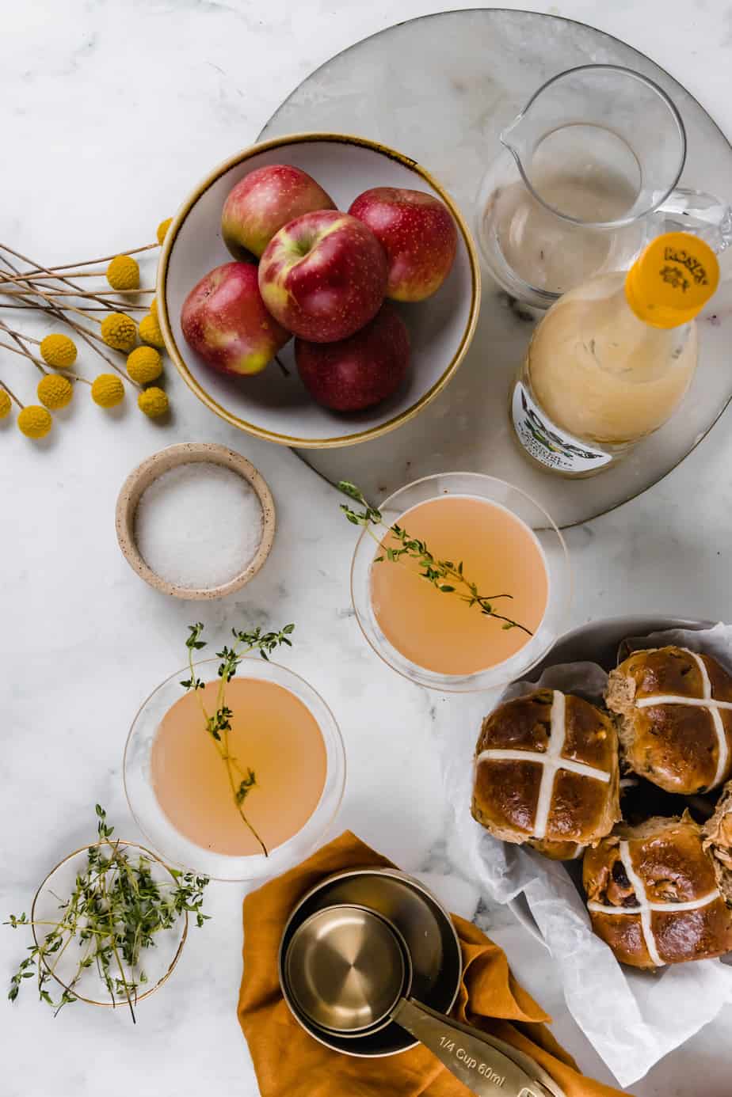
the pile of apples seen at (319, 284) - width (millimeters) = 157
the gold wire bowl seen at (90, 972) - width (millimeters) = 98
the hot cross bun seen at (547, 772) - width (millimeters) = 79
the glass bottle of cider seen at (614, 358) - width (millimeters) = 83
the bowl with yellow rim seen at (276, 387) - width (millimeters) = 184
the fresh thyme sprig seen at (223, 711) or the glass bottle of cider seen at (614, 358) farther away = fresh thyme sprig
